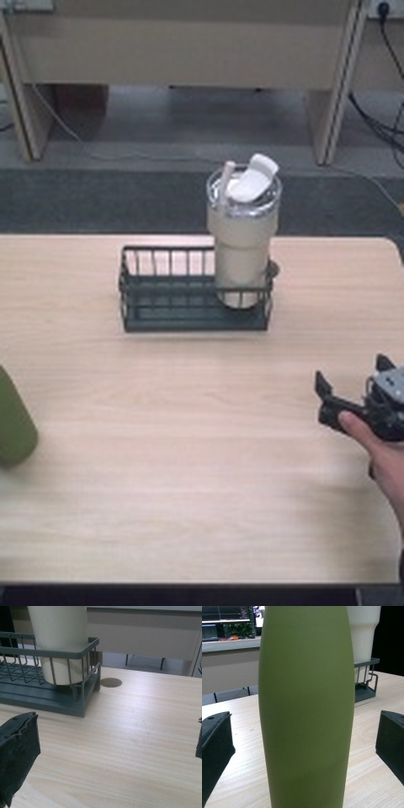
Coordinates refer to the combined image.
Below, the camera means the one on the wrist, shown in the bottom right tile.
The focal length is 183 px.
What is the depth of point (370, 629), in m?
0.424
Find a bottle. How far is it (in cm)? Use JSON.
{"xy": [305, 707], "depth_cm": 11.0}
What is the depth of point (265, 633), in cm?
11.1
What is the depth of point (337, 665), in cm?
10.6
